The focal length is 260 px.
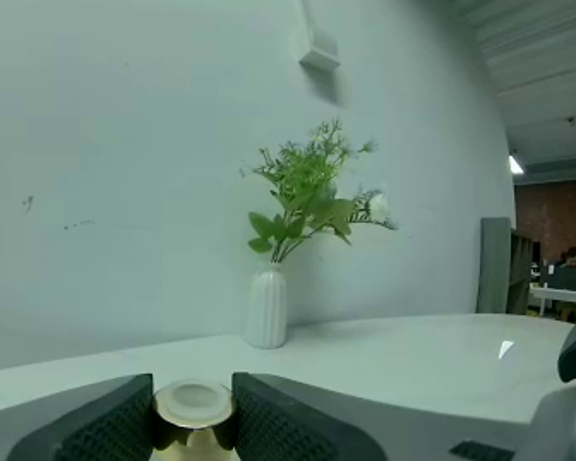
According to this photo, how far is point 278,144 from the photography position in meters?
0.50

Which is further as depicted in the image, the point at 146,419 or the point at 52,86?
the point at 52,86

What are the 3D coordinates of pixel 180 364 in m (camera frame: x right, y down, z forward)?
(-0.130, 0.177, 0.291)

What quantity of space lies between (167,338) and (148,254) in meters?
0.14

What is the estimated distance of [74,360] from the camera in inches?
9.51

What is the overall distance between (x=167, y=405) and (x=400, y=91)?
96.6 cm

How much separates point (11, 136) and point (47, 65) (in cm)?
13.3

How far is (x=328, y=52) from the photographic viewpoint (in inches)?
21.70

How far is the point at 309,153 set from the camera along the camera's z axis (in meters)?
0.36

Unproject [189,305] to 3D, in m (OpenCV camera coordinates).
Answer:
(-0.152, 0.122, 0.381)

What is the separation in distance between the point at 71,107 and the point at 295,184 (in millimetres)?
356

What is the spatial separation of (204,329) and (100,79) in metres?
0.45

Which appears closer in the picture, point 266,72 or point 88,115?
point 88,115

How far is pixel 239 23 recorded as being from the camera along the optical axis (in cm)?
46.9

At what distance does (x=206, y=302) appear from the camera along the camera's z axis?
1.311 ft

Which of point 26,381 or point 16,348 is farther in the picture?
point 16,348

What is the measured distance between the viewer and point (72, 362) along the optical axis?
234 millimetres

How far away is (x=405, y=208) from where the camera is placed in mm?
756

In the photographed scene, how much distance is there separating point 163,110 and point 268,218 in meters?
0.24

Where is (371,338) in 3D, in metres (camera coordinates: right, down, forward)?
(0.163, 0.195, 0.482)

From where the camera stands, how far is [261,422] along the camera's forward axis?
0.08 meters

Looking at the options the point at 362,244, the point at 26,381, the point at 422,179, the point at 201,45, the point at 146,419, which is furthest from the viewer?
the point at 422,179

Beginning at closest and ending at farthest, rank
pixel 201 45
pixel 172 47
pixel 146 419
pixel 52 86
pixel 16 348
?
pixel 146 419
pixel 16 348
pixel 52 86
pixel 172 47
pixel 201 45
